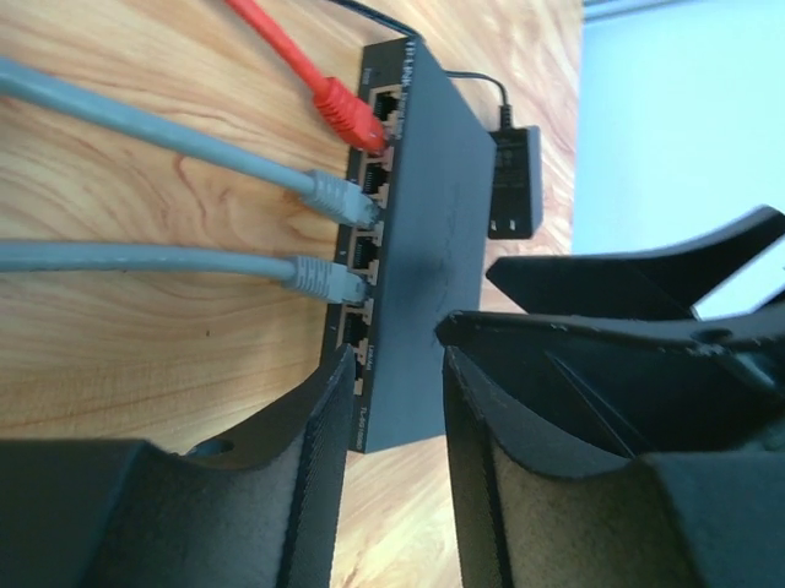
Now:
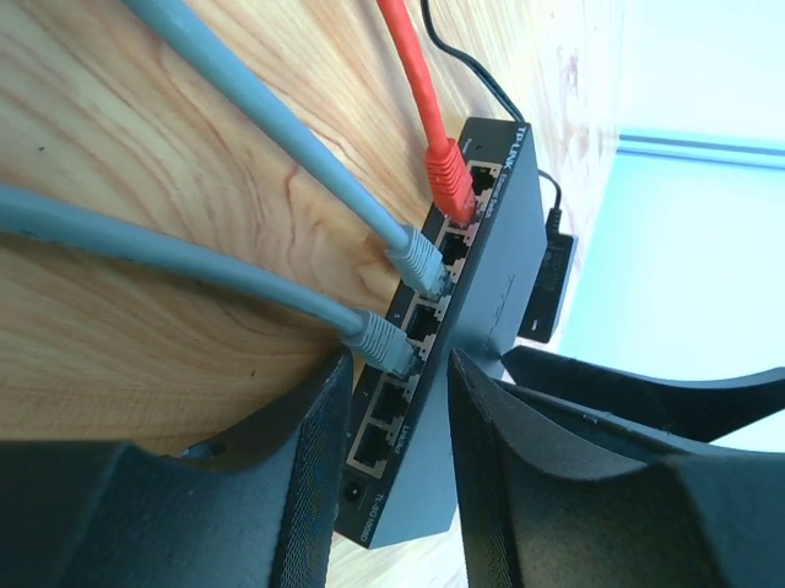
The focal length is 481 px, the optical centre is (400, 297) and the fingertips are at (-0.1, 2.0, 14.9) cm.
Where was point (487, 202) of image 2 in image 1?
[395, 125]
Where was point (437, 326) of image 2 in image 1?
[378, 251]
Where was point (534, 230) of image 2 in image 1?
[465, 135]
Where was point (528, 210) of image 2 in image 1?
[449, 117]
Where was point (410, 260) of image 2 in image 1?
[323, 200]
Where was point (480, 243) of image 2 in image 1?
[398, 164]
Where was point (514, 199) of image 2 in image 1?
[426, 112]
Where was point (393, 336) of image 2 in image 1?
[331, 271]
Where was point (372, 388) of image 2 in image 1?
[337, 322]
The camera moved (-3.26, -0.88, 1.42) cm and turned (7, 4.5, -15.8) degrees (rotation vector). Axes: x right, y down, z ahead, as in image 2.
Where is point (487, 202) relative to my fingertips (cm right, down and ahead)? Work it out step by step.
Match in image 1: (395, 125)
Lens distortion: small
Corrected for the turn = (395, 125) rotated by (-7, -4.5, 15.8) degrees = (396, 188)
Shift in x = 396 - 487 = -91 px
Pixels from centre = 396 - 400 = -4 px
Depth = (focal length × move right - pixels from centre × move ahead) / shift = (481 × (-3.26) - (-4) × 1.42) / (-91) = (-1568.06 - (-5.68)) / (-91) = -1562.38 / (-91) = 17.2 cm
Right of the camera = (x - centre x) × depth / focal length = (487 - 400) × 17.2 / 481 = 3.1 cm
Down from the camera = (y - centre y) × depth / focal length = (202 - 297) × 17.2 / 481 = -3.4 cm
From the fingertips = (right, down, depth) - fingertips = (3.1, -3.4, 17.2) - (-0.1, 2.0, 14.9) = (3.2, -5.4, 2.3) cm
Between the fingers? no
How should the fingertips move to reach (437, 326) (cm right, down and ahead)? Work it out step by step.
Match in image 1: (378, 251)
Lens distortion: small
Corrected for the turn = (378, 251) rotated by (-7, -4.5, 15.8) degrees = (346, 300)
Shift in x = 346 - 437 = -91 px
Pixels from centre = 346 - 400 = -54 px
Depth = (focal length × move right - pixels from centre × move ahead) / shift = (481 × (-3.26) - (-54) × 1.42) / (-91) = (-1568.06 - (-76.68)) / (-91) = -1491.38 / (-91) = 16.4 cm
Right of the camera = (x - centre x) × depth / focal length = (437 - 400) × 16.4 / 481 = 1.3 cm
Down from the camera = (y - centre y) × depth / focal length = (326 - 297) × 16.4 / 481 = 1.0 cm
From the fingertips = (right, down, depth) - fingertips = (1.3, 1.0, 16.4) - (-0.1, 2.0, 14.9) = (1.4, -1.0, 1.5) cm
Between the fingers? no
